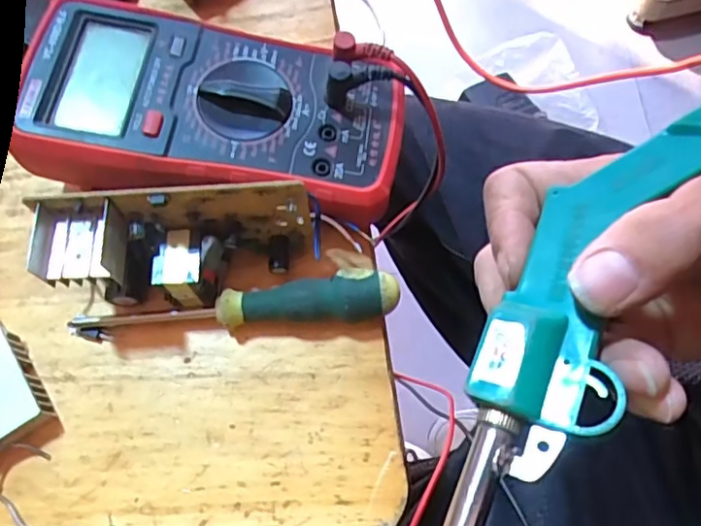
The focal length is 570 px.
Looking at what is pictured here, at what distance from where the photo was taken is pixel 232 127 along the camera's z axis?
10.50 inches

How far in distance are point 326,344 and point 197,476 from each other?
0.274ft

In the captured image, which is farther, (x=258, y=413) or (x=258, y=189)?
(x=258, y=413)

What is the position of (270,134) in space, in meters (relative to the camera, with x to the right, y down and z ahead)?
(-0.038, -0.061, 0.268)

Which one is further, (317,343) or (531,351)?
(317,343)

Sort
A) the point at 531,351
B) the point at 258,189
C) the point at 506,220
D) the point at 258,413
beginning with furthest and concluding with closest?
the point at 258,413 → the point at 258,189 → the point at 506,220 → the point at 531,351

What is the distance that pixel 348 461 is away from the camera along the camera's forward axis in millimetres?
259

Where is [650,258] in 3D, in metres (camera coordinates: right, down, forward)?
(0.088, -0.001, 0.167)

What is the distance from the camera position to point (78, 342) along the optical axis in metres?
0.278

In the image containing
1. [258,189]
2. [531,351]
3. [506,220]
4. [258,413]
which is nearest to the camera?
[531,351]

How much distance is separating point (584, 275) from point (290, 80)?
0.564ft

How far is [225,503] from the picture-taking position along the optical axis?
0.254 metres

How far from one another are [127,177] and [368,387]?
15.1 centimetres

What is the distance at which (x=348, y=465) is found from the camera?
0.259 metres

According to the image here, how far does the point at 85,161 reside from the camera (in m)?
0.261

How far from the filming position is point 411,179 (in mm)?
528

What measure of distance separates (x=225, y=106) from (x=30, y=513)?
0.671ft

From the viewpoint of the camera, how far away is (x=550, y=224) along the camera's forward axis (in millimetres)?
200

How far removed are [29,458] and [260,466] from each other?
10.6 cm

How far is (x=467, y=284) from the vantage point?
0.529 meters

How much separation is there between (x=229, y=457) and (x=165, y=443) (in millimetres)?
31

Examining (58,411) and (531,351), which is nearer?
(531,351)

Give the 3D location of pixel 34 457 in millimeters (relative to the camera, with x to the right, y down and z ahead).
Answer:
(-145, 89, 261)
